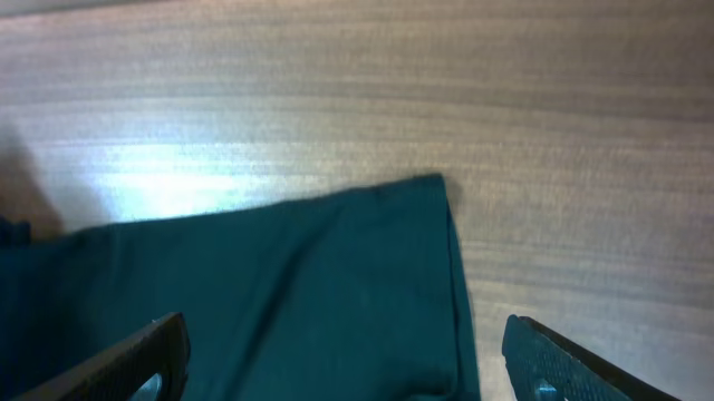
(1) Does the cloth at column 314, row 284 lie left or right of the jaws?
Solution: left
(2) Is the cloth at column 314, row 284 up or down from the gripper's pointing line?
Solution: down
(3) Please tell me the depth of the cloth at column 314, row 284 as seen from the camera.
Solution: 27.2 centimeters
